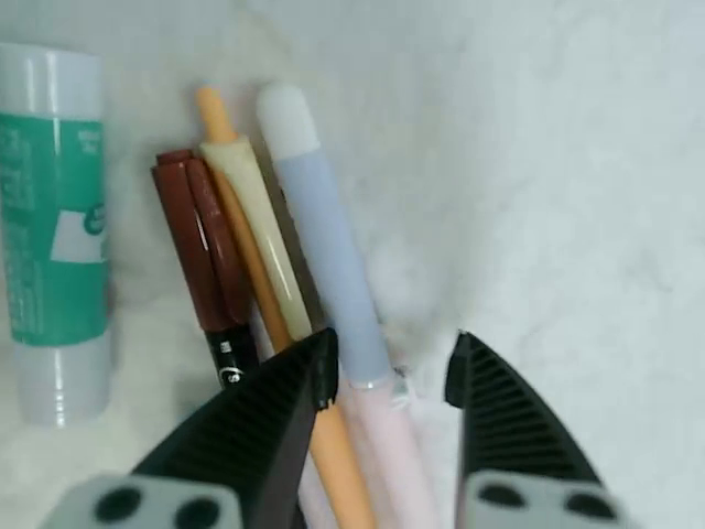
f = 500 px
Q1. How far is the spot at (202, 122) away from the spot at (399, 158), in millimeters? Leave out the unit.
A1. 49

Q2. What is the depth value of the spot at (104, 159), in millimeters? Leave out the unit.
A2. 121

Q3. Looking at this photo, what's the depth of the spot at (227, 399), in millimeters? Leave out the unit.
A3. 99

